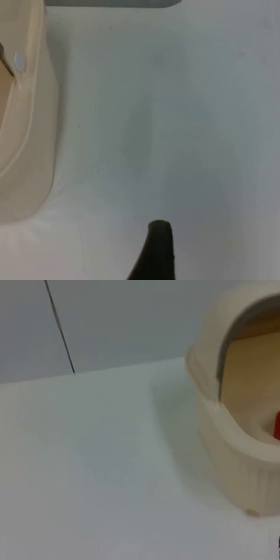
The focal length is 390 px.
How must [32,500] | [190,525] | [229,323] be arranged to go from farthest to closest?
[32,500]
[190,525]
[229,323]

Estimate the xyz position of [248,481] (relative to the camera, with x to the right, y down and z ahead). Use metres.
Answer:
(0.129, 0.073, 0.468)

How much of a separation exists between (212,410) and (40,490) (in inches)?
10.90

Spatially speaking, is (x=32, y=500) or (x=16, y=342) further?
(x=16, y=342)

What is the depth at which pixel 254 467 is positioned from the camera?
1.449 feet

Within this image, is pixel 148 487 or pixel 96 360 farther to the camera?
pixel 96 360

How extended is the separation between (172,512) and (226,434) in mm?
145

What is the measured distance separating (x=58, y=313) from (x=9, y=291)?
3.25 inches

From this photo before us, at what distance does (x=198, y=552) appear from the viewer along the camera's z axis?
1.580 feet

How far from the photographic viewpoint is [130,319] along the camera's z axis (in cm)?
70.8

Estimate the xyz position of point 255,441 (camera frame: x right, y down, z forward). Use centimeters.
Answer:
(12.7, 2.3, 43.3)

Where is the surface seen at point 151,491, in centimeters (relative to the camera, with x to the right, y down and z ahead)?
(1.6, 10.0, 55.3)

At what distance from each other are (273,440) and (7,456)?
41.4 centimetres

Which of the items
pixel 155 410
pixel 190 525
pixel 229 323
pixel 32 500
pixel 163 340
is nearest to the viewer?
pixel 229 323

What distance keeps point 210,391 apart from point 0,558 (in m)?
0.34

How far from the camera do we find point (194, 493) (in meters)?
0.54

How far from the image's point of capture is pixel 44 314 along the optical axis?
68.4 cm

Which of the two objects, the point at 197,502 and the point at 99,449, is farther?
the point at 99,449

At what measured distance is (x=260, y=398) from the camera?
0.65m

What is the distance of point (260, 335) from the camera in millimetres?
577

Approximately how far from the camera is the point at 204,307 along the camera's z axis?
2.324 ft

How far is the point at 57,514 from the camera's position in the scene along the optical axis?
54.4 centimetres

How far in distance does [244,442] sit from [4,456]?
0.39 m
